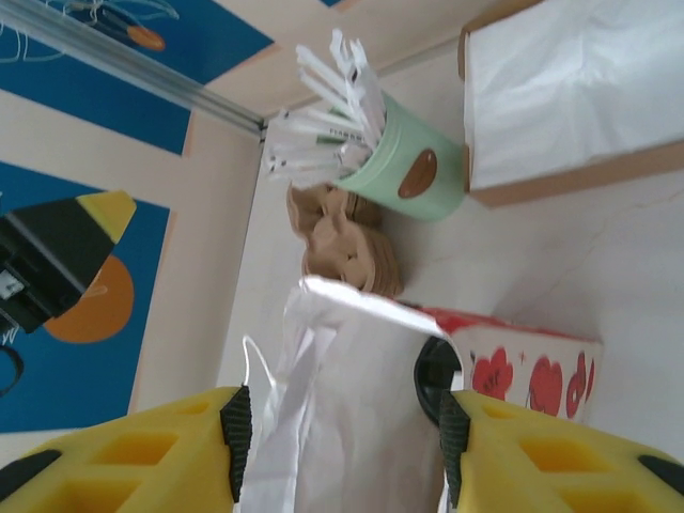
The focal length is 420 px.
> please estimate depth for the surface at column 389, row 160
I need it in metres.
0.407
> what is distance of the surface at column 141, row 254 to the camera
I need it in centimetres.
78.3
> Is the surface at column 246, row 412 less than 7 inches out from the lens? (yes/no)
yes
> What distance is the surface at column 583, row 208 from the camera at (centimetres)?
39.8
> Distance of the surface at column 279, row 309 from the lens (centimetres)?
71.1
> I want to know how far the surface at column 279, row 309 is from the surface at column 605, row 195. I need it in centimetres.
49.8
